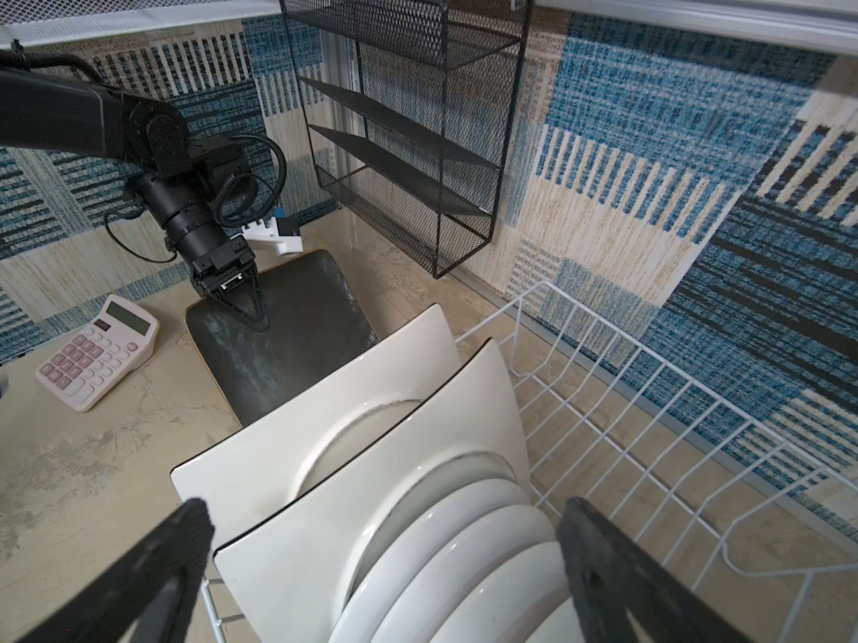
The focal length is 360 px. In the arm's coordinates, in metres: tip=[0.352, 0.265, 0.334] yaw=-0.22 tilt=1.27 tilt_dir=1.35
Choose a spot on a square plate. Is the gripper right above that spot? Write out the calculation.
Square plate: pixel (288, 334)
Where the gripper would land: (383, 622)
Offset right in the picture: about -0.121 m
Offset up in the picture: about 0.288 m
Picture right, in the arm's axes = (cos(yaw), sin(yaw)) = (cos(-0.22), sin(-0.22)) = (0.976, -0.218)
Picture up, in the arm's axes = (-sin(yaw), cos(yaw)) = (0.218, 0.976)
Move = offset right * picture right + offset up * picture up = -0.121 * (0.976, -0.218) + 0.288 * (0.218, 0.976) = (-0.055, 0.307) m
Target = tip + move = (0.352, 0.265) + (-0.055, 0.307) = (0.297, 0.572) m
Distance to move = sqrt((-0.055)^2 + 0.307^2) = 0.312 m
Lined up (within 0.02 m)? 0.312 >= 0.02, so no
